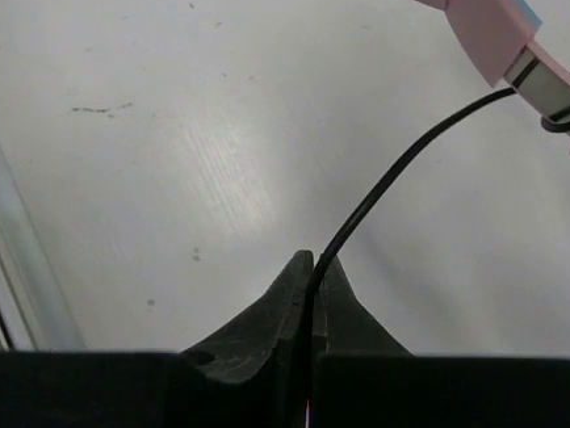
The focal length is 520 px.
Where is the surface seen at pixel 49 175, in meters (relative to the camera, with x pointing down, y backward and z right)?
(-0.026, -0.355, -0.155)

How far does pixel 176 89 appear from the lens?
0.371 meters

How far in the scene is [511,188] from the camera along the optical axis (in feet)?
1.160

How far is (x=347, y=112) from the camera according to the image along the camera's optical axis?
0.368 metres

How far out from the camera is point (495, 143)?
36.3cm

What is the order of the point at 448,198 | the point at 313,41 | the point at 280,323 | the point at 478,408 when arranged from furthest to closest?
1. the point at 313,41
2. the point at 448,198
3. the point at 280,323
4. the point at 478,408

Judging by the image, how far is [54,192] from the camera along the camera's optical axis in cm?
35.2

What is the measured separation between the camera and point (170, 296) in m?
0.335

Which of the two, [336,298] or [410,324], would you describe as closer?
[336,298]

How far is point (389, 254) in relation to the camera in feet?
1.120

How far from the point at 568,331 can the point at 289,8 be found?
0.306m

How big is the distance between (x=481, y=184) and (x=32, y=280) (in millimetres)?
304

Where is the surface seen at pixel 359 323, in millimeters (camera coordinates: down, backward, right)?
(19, -91, 13)

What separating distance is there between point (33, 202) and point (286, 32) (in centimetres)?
21.2

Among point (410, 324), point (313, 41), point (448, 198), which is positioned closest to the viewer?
point (410, 324)

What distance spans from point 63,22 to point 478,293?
0.350 m

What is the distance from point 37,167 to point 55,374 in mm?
357

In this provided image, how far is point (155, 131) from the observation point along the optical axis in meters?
0.363

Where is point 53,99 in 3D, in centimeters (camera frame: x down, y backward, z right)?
(-8.0, -36.9, -15.9)

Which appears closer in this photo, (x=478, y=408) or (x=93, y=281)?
(x=478, y=408)

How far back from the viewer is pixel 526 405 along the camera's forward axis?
30 millimetres

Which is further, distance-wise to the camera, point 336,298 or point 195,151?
point 195,151

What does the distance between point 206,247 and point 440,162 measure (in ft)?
0.564
